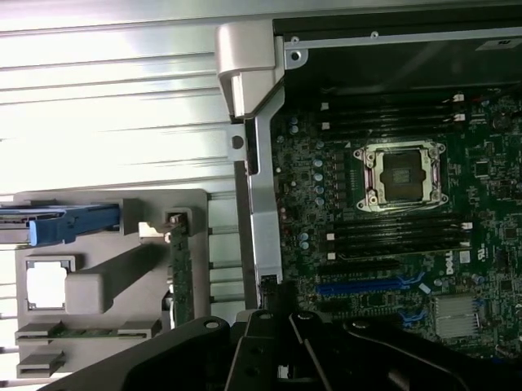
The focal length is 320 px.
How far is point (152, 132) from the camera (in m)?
0.365
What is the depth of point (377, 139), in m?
0.346
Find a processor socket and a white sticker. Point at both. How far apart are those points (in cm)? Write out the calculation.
Processor socket: at (401, 170), depth ~ 34.7 cm
White sticker: at (465, 257), depth ~ 35.4 cm
Offset in the image plane ~ 12.1 cm
Depth offset = 35.4 - 34.7 = 0.7 cm
Straight-line distance = sqrt(offset in the image plane**2 + depth offset**2) = sqrt(12.1**2 + 0.7**2) = 12.1 cm
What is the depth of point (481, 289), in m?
0.355
